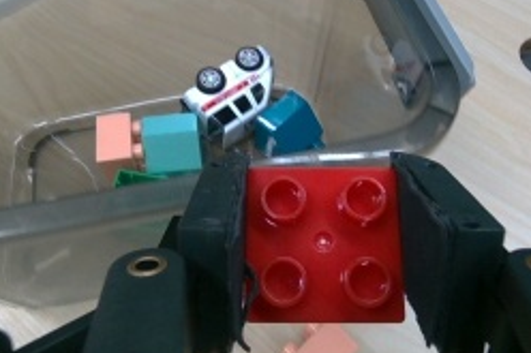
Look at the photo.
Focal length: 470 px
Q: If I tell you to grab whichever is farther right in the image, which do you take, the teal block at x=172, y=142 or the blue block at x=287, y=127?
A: the blue block
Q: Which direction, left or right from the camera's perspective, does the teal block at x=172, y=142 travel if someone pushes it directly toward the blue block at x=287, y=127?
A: right
